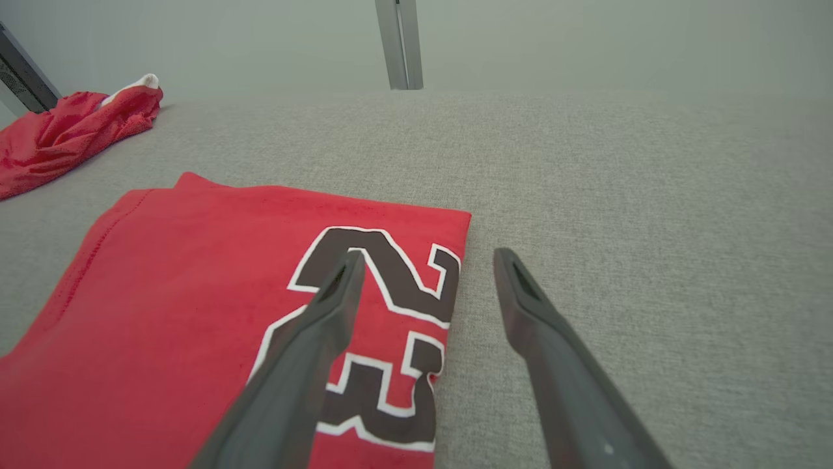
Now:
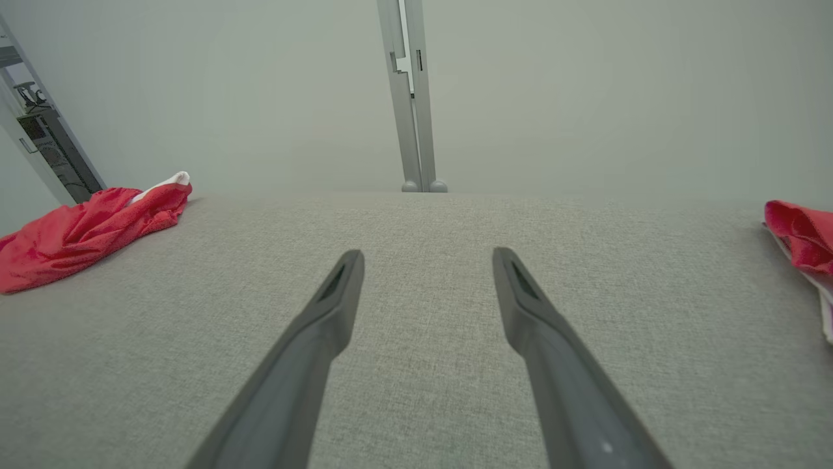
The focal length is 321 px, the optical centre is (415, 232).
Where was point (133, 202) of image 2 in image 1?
[102, 105]
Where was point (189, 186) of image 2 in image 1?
[159, 90]
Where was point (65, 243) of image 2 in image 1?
[39, 147]
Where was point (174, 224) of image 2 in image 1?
[149, 127]
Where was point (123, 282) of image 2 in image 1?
[106, 181]
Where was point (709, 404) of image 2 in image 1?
[670, 249]
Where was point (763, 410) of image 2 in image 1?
[720, 253]
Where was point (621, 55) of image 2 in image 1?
out of view
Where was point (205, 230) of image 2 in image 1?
[182, 131]
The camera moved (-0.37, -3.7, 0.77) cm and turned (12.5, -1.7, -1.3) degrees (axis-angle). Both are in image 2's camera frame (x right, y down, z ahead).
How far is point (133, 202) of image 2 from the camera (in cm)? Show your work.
Same point in image 1: (102, 105)
Lens distortion: too large to triangulate
Depth by eye ≈ 39.0 cm
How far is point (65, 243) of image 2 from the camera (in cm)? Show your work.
Same point in image 1: (39, 147)
Lens distortion: too large to triangulate
Depth by eye ≈ 31.1 cm
